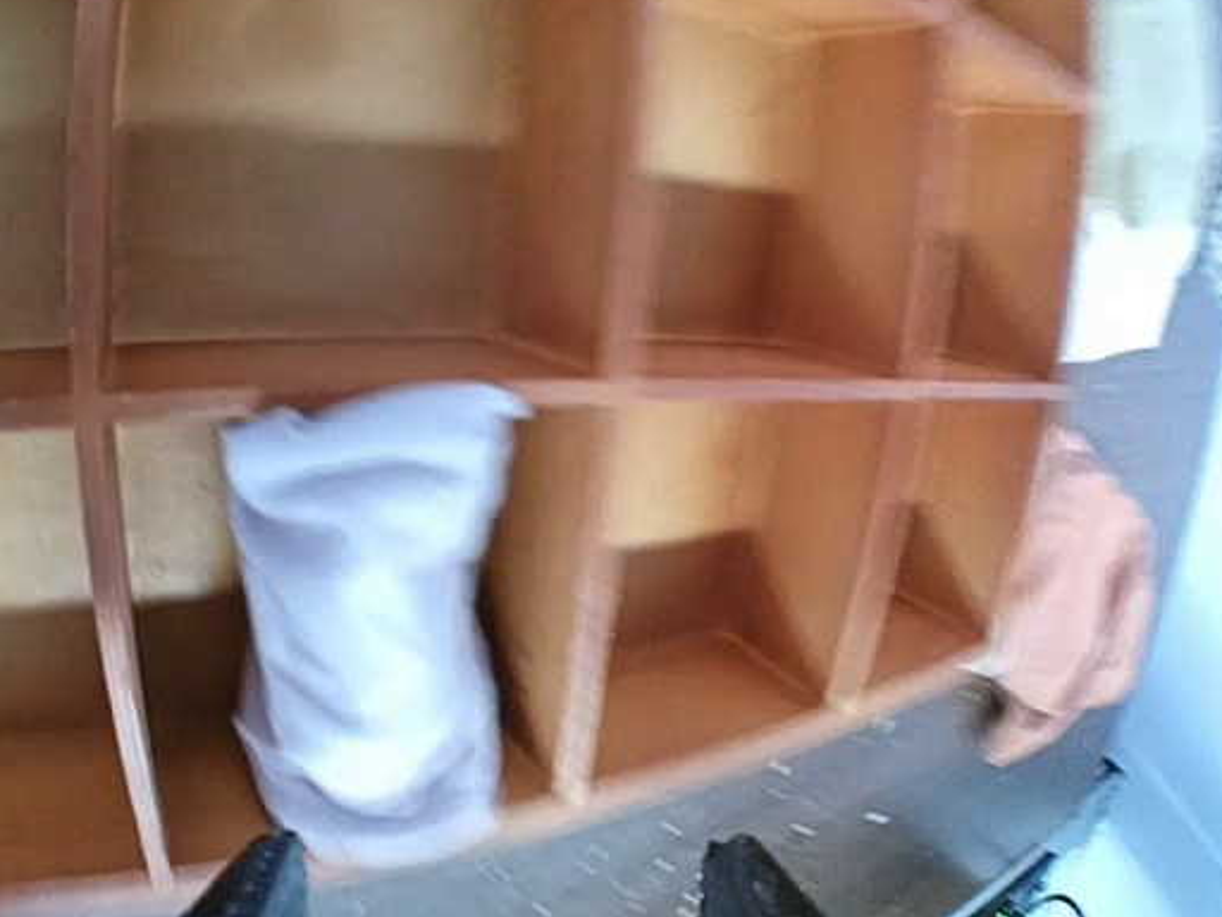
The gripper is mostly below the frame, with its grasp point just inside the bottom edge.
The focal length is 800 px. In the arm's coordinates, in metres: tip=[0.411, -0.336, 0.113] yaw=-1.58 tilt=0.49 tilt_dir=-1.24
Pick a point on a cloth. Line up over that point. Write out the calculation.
Cloth: pixel (1077, 602)
Spot straight below the gripper: (384, 701)
Error right in the image ~ 0.321 m
Error up in the image ~ -0.069 m (measured in the arm's xy plane; from this camera angle, the point appears above the landing spot)
Image right, in the arm's axes = (cos(yaw), sin(yaw)) = (cos(-1.58), sin(-1.58)) = (-0.009, -1.000)
Image up, in the arm's axes = (-sin(yaw), cos(yaw)) = (1.000, -0.009)
Move = error right * image right + error up * image up = 0.321 * (-0.009, -1.000) + (-0.069) * (1.000, -0.009) = (-0.072, -0.320) m
Goal = tip + move = (0.411, -0.336) + (-0.072, -0.320) = (0.339, -0.656) m
Length of the move = sqrt((-0.072)**2 + (-0.320)**2) = 0.328 m
Lined up before the move (within 0.02 m)? 0.328 >= 0.02, so no
